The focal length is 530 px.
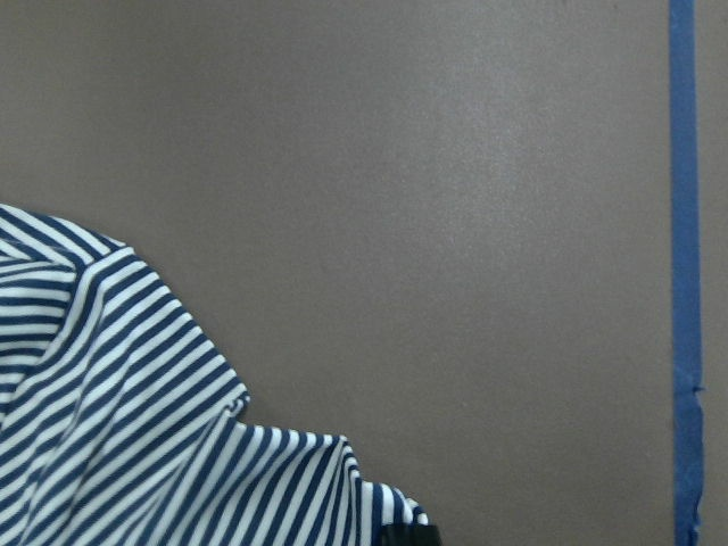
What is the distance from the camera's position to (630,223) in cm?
19.4

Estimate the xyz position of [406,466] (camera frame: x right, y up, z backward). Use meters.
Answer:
(0.014, -0.065, -0.174)

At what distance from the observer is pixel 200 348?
7.09 inches

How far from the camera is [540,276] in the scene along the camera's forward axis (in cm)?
18.9

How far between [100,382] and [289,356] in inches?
2.37

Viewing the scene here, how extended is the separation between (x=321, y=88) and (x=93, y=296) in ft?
0.369

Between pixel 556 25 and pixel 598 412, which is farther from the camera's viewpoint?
pixel 556 25

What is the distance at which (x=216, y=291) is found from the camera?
0.187 meters

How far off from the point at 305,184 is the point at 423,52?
0.072 meters

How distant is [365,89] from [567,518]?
169 mm

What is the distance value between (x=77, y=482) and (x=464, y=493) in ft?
0.401

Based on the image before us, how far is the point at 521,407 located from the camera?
17.9 cm

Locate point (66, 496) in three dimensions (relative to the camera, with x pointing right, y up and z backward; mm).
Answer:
(-92, -69, -161)

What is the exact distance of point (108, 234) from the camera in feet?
0.628

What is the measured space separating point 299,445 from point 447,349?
5.9 centimetres

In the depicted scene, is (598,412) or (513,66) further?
(513,66)

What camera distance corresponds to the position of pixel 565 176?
0.198m

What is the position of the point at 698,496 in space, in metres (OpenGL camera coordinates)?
(0.110, -0.074, -0.173)

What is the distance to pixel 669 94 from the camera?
0.206 m

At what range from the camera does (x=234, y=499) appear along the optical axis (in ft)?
0.538

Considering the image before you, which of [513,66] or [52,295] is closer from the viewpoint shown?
[52,295]
